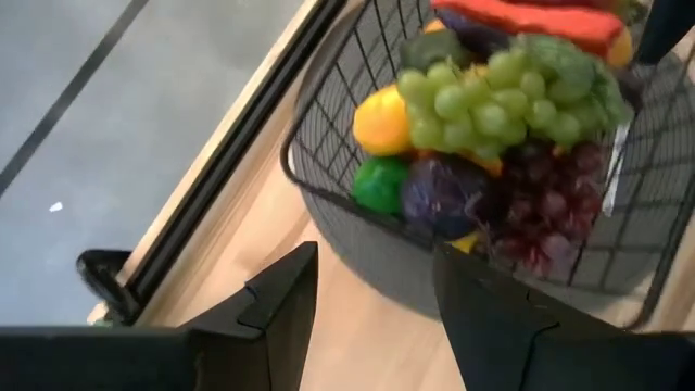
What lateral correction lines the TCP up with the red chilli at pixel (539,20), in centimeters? Right by 13.4 centimeters
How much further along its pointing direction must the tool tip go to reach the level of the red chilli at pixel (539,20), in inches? About 7.9 inches
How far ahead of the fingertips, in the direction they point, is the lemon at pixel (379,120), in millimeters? About 161 millimeters
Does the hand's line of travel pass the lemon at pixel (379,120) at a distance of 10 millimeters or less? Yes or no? No
